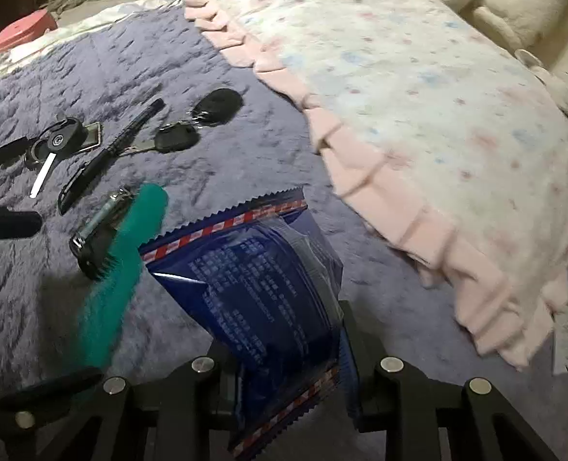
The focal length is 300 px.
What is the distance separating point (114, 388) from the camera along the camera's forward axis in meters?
0.062

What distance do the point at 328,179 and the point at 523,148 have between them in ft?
0.583

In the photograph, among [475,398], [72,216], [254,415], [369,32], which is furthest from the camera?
[369,32]

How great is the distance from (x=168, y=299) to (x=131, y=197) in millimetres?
81

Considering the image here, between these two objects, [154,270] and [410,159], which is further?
[410,159]

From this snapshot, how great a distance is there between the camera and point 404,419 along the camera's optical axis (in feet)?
0.173

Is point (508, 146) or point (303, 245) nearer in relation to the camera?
point (303, 245)

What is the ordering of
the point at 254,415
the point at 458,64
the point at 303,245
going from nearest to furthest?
the point at 254,415 < the point at 303,245 < the point at 458,64

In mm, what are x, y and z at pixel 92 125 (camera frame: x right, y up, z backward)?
(-175, 96, -219)

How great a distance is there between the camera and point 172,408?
0.058 metres

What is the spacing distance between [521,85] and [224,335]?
14.00 inches

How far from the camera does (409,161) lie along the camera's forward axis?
20.3 centimetres

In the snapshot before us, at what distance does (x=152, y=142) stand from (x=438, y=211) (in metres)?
0.226

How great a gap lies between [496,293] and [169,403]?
19.4 cm

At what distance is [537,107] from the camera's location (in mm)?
200

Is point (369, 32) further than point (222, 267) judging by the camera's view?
Yes

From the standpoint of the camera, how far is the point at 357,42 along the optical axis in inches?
10.40

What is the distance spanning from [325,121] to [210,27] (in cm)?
24.5

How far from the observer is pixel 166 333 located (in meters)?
0.153

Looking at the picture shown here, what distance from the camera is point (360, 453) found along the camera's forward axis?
131mm

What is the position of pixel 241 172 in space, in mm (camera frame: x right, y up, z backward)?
(-32, 43, -220)

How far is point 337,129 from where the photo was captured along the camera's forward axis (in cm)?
23.2

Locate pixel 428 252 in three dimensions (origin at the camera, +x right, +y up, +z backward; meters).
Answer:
(0.095, -0.014, -0.180)
